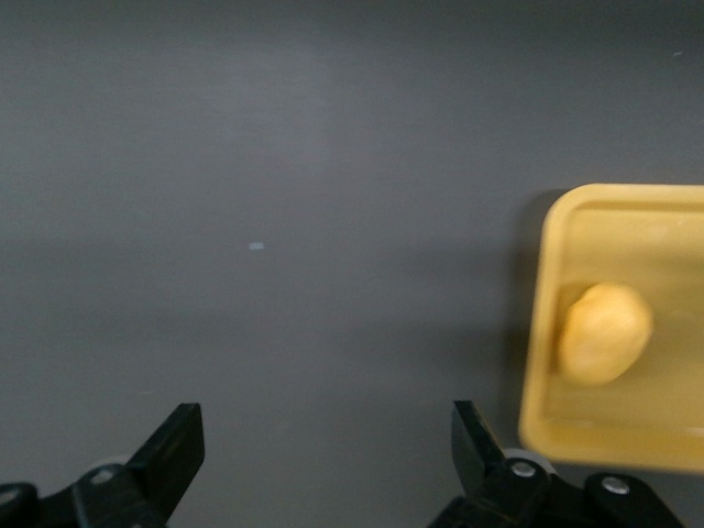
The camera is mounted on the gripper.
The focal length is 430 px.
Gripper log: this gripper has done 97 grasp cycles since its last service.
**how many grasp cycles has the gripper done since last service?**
97 grasp cycles

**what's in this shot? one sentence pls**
A yellow tray holding a lumpy, yellowish potato-like item sits on a plain grey surface, with two black gripper fingers at the bottom edge.

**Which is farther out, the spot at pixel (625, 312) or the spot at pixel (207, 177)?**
spot at pixel (207, 177)

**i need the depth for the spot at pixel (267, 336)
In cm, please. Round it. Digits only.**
44

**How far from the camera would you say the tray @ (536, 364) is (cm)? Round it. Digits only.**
39

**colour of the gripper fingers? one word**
Black

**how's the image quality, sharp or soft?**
Slightly soft and grainy

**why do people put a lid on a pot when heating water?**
The lid traps heat and steam, so the water boils sooner.

